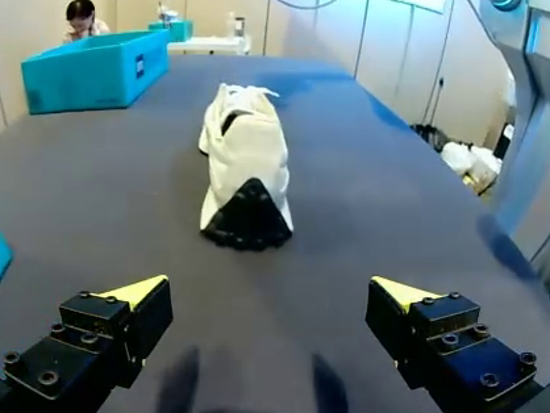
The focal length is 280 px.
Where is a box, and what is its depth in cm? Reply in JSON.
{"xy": [182, 30], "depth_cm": 176.0}
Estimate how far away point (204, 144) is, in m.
0.405
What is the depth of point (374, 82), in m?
2.238
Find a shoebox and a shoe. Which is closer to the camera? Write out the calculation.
Shoebox: at (96, 71), depth ≈ 47.0 cm
Shoe: at (245, 212), depth ≈ 23.3 cm
Compare the depths: 23.3 < 47.0
Answer: shoe
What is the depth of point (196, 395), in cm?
13.9
